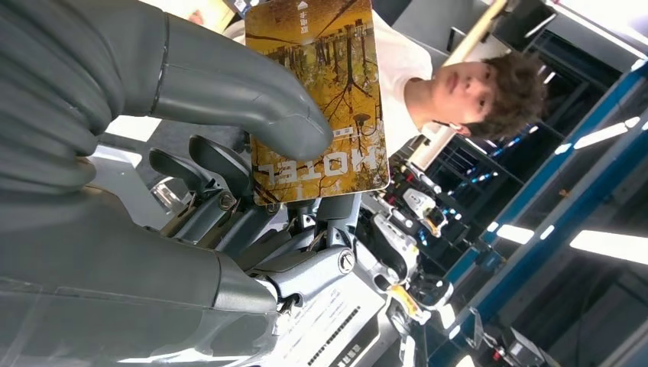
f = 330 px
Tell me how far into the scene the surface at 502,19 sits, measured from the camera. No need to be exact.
9 feet
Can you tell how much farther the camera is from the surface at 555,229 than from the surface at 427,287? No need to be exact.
5 feet
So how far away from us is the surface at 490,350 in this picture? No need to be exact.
6 feet
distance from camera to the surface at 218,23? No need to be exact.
2 feet
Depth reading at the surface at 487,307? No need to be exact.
12 feet
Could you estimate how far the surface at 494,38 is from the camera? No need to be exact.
9 feet
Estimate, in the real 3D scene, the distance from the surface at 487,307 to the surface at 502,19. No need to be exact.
10 feet
